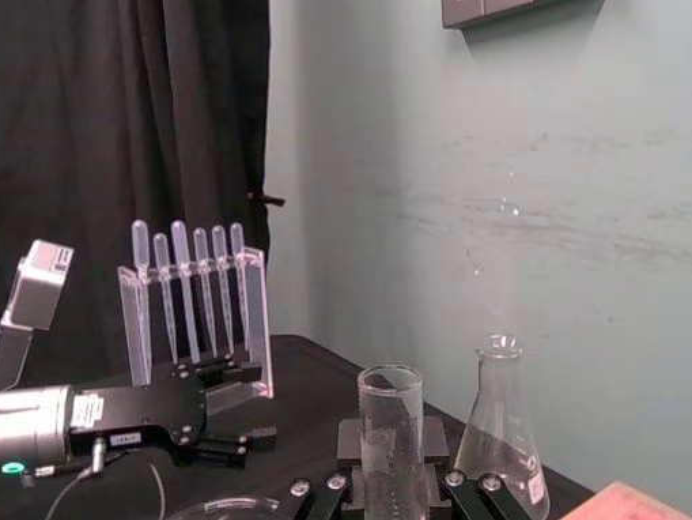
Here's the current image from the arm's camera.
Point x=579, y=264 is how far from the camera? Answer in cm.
74.7 centimetres
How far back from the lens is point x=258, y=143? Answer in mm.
1245 millimetres
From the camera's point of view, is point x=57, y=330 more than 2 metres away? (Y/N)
N
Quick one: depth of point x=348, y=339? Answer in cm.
132.1 centimetres
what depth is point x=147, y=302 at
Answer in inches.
23.2 inches
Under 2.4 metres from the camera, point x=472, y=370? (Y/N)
Y
